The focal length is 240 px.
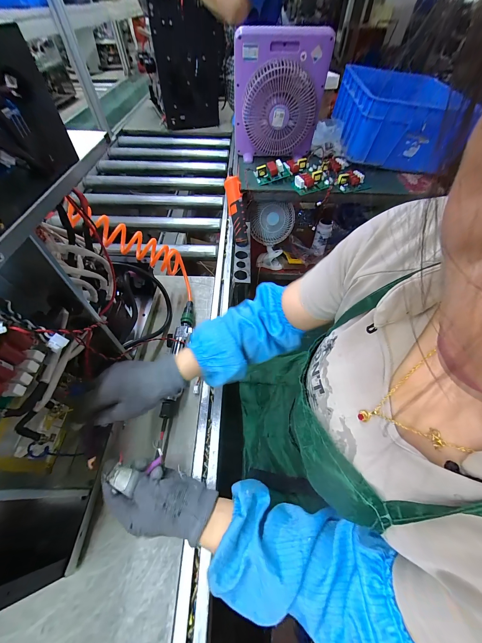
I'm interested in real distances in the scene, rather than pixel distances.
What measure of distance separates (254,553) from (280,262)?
42.14 inches

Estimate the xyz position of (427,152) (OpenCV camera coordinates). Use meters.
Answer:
(0.695, -0.628, 0.879)

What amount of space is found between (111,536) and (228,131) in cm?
156.7

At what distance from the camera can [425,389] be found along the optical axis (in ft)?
0.615

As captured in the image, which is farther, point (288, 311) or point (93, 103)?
point (93, 103)

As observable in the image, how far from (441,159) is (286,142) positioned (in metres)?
0.579

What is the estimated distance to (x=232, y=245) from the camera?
0.715 m

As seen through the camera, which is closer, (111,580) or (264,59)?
(111,580)

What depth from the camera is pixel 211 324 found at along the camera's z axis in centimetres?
37.1

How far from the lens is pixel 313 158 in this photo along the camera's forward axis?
0.910 metres

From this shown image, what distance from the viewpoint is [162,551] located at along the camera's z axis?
331 millimetres

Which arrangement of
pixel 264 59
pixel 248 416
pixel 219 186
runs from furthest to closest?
1. pixel 219 186
2. pixel 264 59
3. pixel 248 416

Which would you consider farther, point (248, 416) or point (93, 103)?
point (93, 103)

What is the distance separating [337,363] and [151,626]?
397mm

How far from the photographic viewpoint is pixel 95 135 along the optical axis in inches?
13.65

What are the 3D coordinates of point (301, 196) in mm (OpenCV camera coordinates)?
(216, -445, 846)

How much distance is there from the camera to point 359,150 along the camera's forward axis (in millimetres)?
909

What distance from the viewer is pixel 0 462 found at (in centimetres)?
28.3

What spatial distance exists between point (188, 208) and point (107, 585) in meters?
0.984

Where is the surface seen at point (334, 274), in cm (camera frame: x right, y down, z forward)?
(11.0, -5.5, 27.9)

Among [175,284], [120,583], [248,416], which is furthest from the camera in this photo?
[175,284]

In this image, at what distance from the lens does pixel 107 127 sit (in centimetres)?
109.9

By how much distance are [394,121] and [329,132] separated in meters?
0.308
